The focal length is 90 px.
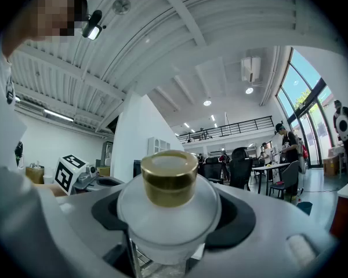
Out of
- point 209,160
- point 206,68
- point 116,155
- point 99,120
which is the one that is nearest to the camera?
point 116,155

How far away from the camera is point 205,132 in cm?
641.2

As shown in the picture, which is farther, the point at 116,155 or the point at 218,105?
the point at 218,105

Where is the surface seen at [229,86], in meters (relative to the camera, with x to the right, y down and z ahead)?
(3.661, -3.417, 4.673)

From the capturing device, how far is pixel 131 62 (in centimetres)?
107.4

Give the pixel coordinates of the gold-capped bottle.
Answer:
[169,186]

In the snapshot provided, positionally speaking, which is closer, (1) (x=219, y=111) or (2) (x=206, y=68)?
(2) (x=206, y=68)

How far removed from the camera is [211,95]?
18.543ft

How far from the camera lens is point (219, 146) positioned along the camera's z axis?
232.90 inches

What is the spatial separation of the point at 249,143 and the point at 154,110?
646.5 centimetres

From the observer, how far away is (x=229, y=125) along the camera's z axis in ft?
17.856

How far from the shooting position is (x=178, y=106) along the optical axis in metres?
6.964

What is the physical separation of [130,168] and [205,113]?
6.650 meters

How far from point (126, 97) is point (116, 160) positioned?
4.010 feet

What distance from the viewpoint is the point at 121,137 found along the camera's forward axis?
121.0 cm

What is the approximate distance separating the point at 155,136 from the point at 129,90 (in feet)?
5.881

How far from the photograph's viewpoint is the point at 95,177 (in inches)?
7.50

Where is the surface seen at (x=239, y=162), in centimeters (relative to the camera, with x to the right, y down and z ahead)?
(82.4, 28.9, 92.9)
